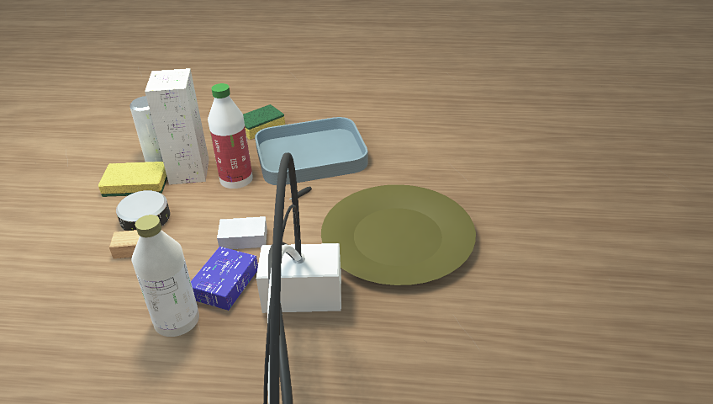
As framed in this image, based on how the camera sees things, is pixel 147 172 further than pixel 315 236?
Yes

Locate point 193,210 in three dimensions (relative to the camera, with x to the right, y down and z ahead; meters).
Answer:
(-0.289, 0.016, 1.098)

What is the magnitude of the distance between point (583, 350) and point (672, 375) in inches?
4.36

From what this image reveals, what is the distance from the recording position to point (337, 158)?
3.978 feet

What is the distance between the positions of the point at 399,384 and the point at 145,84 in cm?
103.6

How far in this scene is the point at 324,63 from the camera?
1561 mm

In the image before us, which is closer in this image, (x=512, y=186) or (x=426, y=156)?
(x=512, y=186)

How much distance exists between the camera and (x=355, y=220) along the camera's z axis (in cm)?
105.4

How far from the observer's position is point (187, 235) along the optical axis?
104.6cm

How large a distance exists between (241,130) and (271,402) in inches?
25.21

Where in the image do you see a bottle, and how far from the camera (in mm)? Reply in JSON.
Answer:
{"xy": [229, 140], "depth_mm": 1084}

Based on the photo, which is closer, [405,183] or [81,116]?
[405,183]

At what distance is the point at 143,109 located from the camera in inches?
44.28

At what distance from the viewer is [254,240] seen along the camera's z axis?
1006mm

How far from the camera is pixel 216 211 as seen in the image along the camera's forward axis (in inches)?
43.09

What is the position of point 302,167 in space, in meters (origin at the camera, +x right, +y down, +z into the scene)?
(-0.104, -0.067, 1.193)

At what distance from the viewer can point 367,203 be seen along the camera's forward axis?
42.72 inches

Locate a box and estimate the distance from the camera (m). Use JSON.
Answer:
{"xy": [177, 125], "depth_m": 1.089}

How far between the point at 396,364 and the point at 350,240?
0.832 ft
